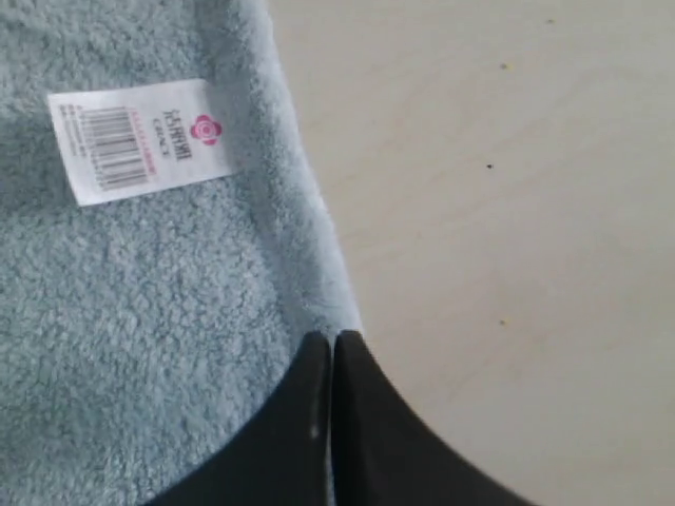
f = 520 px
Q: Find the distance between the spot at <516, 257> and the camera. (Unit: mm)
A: 165 mm.
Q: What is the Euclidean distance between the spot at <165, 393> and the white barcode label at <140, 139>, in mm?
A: 78 mm.
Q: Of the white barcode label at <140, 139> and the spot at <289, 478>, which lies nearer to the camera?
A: The spot at <289, 478>.
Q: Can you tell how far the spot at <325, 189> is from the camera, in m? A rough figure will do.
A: 0.16 m.
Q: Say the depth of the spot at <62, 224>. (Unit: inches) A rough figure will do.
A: 6 in.
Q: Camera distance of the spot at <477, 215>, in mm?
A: 165 mm.
